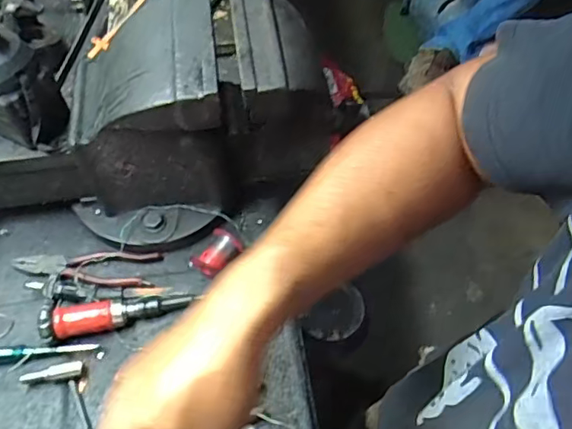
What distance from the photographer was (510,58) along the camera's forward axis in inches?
13.44

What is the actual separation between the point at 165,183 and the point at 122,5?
496 mm

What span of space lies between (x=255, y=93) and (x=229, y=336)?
1.113 feet

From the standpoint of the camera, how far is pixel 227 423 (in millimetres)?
302

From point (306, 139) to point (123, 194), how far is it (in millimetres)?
261

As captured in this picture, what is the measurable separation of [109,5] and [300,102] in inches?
25.10

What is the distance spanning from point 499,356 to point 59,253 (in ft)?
2.08

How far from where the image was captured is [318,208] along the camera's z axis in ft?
1.15

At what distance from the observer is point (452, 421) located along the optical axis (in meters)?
0.35

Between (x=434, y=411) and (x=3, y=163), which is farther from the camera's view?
(x=3, y=163)

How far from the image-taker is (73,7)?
1032mm

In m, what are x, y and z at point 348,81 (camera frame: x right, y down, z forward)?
(0.255, -0.541, 2.162)

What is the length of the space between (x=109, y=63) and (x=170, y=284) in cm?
30.1

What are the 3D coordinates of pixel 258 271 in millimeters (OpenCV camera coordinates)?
(-16, 35, 326)

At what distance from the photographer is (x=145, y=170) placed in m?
0.71

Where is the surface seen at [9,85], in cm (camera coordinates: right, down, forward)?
(-30.6, -14.3, 60.8)

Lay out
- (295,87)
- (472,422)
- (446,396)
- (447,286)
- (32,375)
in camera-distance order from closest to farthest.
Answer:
(472,422) < (446,396) < (295,87) < (32,375) < (447,286)

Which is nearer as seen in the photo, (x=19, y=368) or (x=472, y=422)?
(x=472, y=422)

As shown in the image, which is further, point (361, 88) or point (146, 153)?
point (361, 88)

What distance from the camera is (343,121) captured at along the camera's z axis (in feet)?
2.46

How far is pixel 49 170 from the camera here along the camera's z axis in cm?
69.9

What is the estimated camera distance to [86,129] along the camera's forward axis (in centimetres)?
66.2

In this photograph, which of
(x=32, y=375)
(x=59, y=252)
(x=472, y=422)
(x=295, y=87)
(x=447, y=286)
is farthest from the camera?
(x=447, y=286)
